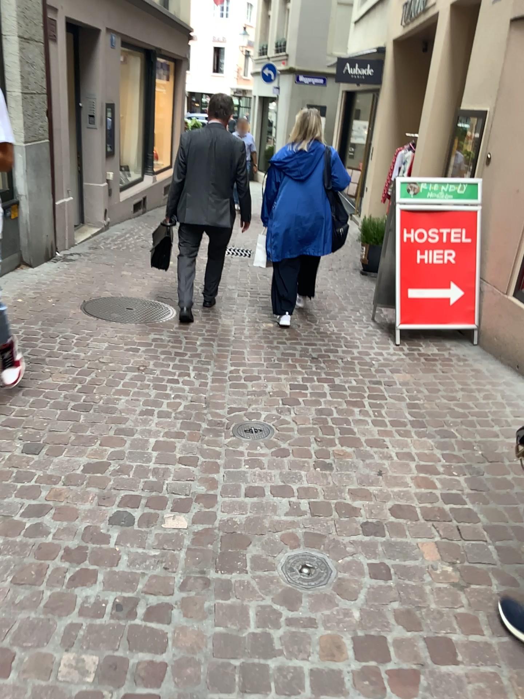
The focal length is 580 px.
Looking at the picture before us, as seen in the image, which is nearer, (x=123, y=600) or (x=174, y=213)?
(x=123, y=600)

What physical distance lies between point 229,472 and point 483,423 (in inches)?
54.9

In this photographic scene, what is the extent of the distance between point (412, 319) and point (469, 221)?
837 mm

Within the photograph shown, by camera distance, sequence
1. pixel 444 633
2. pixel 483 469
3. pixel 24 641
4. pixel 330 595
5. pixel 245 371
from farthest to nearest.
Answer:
pixel 245 371 > pixel 483 469 > pixel 330 595 > pixel 444 633 > pixel 24 641

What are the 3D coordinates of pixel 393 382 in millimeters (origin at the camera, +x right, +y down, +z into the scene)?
(804, 246, 3533)

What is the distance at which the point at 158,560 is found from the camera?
1.96 meters

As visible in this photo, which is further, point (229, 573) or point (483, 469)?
point (483, 469)

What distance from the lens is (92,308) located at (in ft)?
14.9

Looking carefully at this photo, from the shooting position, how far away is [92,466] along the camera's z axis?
2443 millimetres

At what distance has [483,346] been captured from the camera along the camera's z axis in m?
4.24

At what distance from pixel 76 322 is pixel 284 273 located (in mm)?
1637

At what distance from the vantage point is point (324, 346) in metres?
4.12

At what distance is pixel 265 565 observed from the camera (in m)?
1.98

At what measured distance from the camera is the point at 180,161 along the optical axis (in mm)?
4203

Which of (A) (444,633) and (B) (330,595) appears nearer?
(A) (444,633)

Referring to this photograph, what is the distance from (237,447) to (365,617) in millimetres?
1091

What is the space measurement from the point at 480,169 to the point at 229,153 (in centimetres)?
188

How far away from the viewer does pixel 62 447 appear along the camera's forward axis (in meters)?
2.55

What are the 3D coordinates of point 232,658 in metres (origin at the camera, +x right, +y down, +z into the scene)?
(-0.08, 0.87, 1.61)

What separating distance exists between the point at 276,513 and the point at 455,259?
9.13ft

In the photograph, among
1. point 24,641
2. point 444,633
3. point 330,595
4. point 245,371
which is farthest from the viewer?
point 245,371

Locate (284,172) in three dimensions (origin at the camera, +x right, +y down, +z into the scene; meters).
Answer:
(0.17, -1.24, 4.25)

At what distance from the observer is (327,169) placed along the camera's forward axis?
4.32 metres
